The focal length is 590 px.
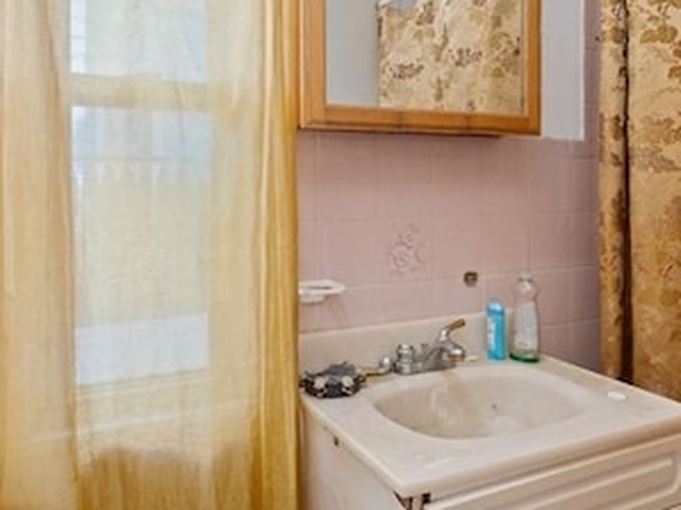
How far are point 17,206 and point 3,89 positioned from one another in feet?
0.59

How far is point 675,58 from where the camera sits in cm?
130

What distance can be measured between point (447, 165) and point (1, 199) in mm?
929

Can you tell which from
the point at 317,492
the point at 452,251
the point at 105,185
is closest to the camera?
the point at 105,185

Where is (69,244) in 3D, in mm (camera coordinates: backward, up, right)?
(-941, 22, -435)

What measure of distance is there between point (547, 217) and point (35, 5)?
4.08 ft

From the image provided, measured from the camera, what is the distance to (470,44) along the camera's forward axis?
1303 millimetres

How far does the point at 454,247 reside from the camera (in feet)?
4.64

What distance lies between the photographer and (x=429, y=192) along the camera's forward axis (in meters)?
1.37

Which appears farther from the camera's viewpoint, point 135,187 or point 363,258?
point 363,258

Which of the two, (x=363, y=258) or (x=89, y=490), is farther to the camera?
(x=363, y=258)

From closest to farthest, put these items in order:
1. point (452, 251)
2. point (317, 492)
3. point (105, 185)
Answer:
point (105, 185) < point (317, 492) < point (452, 251)

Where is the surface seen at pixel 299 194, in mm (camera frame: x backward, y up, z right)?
(-1223, 134, -86)

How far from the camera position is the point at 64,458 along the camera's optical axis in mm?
966

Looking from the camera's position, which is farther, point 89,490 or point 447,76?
point 447,76

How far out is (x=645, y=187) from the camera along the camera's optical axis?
1380 millimetres

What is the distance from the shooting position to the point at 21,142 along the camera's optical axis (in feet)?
2.92

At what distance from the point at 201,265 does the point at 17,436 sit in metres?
0.38

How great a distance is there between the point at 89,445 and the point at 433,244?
32.0 inches

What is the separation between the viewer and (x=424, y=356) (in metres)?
1.32

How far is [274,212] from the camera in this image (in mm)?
1062

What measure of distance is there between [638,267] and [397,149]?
64 cm

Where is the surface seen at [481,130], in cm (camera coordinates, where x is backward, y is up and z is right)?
(-130, 29, 32)
